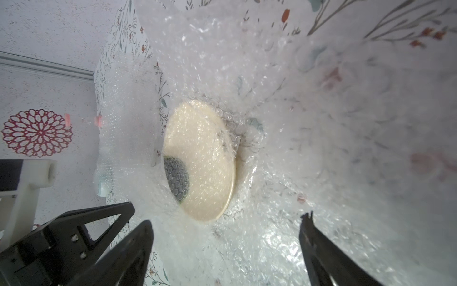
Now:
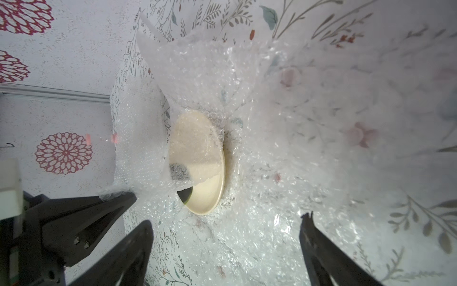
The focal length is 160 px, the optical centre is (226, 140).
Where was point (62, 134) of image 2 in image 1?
[36, 111]
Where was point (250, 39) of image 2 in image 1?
[283, 21]
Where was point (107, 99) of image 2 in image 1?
[91, 75]
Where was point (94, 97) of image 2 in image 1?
[76, 71]
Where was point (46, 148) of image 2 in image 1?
[15, 126]
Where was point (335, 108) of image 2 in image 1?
[399, 125]
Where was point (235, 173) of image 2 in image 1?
[245, 184]
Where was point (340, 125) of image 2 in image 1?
[403, 147]
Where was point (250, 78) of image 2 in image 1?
[277, 72]
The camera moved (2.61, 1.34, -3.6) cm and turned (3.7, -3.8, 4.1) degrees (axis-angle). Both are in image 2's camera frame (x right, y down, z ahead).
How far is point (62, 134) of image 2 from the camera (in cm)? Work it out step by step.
Match in image 1: (36, 111)
Lens distortion: small
Without the rotation = (36, 111) rotated by (-3.7, 3.8, -4.1) degrees = (60, 135)
Disparity in x = 60 - 62 = -2 px, too small to triangulate
Depth by eye ≈ 68.7 cm
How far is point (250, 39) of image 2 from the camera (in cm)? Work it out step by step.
Match in image 1: (283, 21)
Lens distortion: small, but non-square pixels can throw off triangulation
Depth by eye ≈ 18.4 cm
